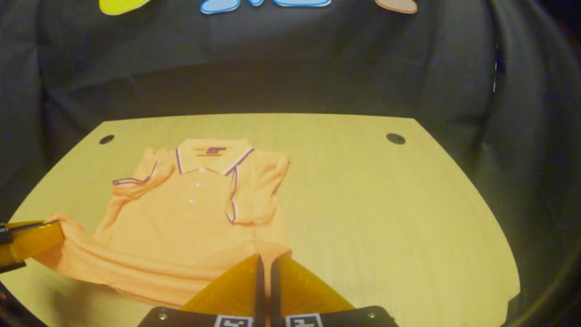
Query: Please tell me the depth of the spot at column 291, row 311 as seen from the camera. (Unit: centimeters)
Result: I'd say 8 centimetres.
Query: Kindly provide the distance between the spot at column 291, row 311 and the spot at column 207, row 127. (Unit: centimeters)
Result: approx 57 centimetres
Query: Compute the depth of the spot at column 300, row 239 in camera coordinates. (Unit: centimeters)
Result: I'd estimate 30 centimetres.
